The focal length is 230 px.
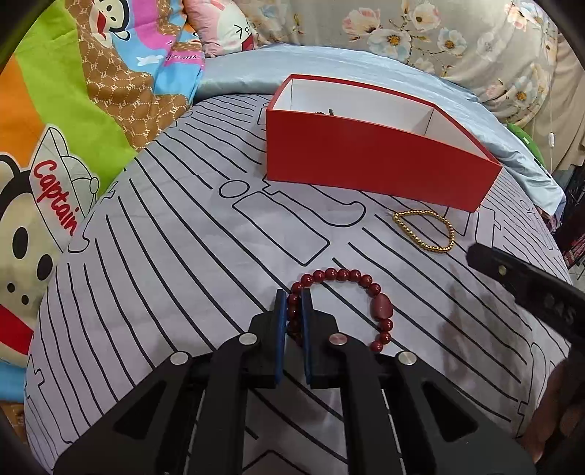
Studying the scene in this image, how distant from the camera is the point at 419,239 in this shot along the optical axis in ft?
0.52

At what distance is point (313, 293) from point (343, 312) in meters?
0.02

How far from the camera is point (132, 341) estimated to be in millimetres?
99

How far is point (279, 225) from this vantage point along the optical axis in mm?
161

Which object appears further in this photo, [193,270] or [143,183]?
[143,183]

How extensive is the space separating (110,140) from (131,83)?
0.15m

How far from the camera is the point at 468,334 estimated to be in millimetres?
112

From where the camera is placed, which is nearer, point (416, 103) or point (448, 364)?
point (448, 364)

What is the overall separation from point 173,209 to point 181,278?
0.07 metres

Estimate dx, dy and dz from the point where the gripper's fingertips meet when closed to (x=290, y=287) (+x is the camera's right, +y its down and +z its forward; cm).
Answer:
(-0.1, -0.5, 0.3)

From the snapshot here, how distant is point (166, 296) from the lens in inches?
4.76

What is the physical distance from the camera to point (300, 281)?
0.13 metres

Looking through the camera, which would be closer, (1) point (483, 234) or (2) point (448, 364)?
(2) point (448, 364)

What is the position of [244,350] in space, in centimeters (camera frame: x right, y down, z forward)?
(-1.7, 3.9, 6.9)

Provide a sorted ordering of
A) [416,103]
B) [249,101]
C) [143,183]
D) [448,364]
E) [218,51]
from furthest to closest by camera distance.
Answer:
[218,51] > [249,101] > [416,103] > [143,183] > [448,364]

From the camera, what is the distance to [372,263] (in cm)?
14.6

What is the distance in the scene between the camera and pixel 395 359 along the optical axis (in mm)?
62

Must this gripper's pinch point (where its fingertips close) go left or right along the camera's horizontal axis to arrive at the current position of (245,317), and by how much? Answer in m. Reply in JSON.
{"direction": "left", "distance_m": 0.027}

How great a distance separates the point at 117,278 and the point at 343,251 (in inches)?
6.42

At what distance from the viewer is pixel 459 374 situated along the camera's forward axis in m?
0.10

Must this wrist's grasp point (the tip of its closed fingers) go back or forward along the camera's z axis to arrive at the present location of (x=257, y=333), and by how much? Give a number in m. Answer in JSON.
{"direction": "back", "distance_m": 0.045}

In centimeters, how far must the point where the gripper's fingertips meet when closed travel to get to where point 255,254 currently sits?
3.7

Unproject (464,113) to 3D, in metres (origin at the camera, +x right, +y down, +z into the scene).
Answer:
(0.498, -0.361, 0.435)

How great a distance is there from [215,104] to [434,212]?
0.37 meters

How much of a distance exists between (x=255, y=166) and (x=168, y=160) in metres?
0.10

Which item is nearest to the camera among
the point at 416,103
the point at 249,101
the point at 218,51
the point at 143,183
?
the point at 143,183

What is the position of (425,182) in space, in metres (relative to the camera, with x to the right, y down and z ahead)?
(0.118, -0.049, 0.172)
